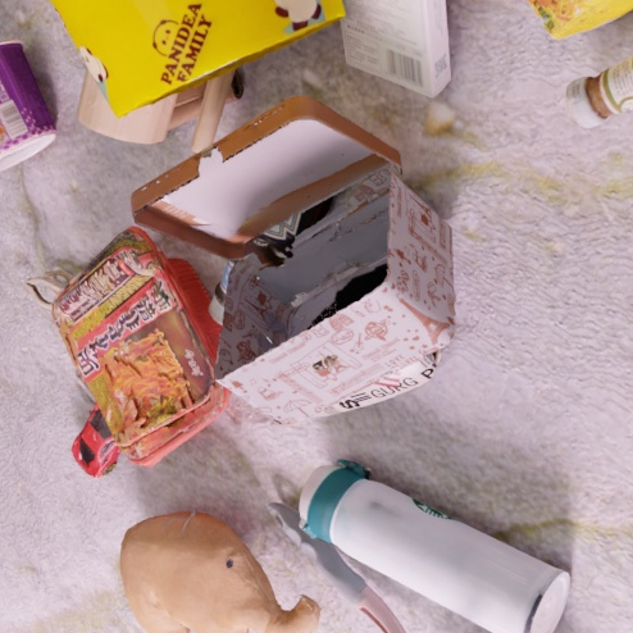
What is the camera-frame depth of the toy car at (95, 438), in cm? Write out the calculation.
Edge pixels: (93, 408), (99, 477)
True size parallel to the image plane ≈ 6.9 cm
Size in the image = √((99 − 93)² + (477 − 408)²) = 69 px
Focal length ≈ 1180 px
Distance = focal length × true size / size in the image = 1180 × 6.9 / 69 = 118.0 cm
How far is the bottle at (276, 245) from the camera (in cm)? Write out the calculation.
Edge pixels: (212, 317), (332, 197)
True size parallel to the image plane ≈ 14.3 cm
Size in the image = √((332 − 212)² + (317 − 197)²) = 170 px
Distance = focal length × true size / size in the image = 1180 × 14.3 / 170 = 99.3 cm
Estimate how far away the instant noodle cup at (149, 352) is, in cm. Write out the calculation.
Edge pixels: (122, 232), (158, 461)
True size parallel to the image plane ≈ 21.2 cm
Size in the image = √((158 − 122)² + (461 − 232)²) = 232 px
Distance = focal length × true size / size in the image = 1180 × 21.2 / 232 = 107.8 cm
